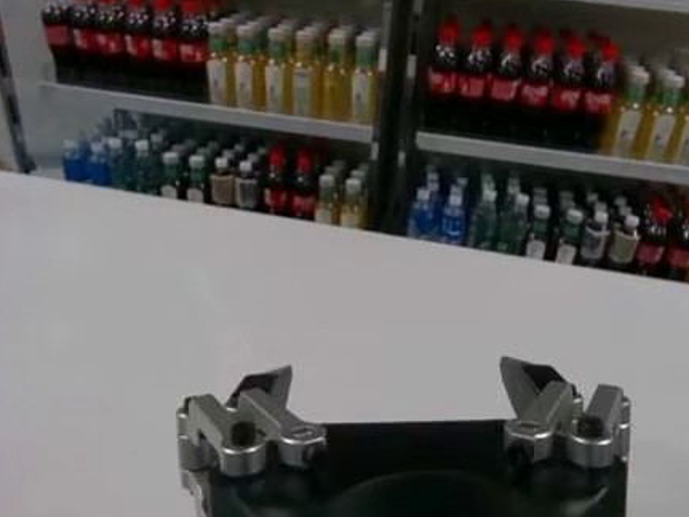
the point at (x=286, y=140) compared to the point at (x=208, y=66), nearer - the point at (x=208, y=66)
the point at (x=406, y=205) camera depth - 1.34 metres
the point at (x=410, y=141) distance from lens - 1.22 metres
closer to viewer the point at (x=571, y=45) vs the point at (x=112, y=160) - the point at (x=571, y=45)
